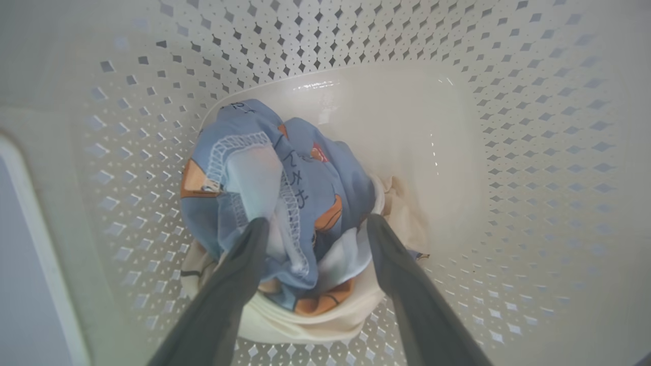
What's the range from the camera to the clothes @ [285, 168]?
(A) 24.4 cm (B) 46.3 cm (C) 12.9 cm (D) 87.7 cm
C
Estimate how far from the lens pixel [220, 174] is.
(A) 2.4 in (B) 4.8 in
B
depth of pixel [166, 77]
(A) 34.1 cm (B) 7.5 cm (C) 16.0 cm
C
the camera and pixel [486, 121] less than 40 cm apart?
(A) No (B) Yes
B
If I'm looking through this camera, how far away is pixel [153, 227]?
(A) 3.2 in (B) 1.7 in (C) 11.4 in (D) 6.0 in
D
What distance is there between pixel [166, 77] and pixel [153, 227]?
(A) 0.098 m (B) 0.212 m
A
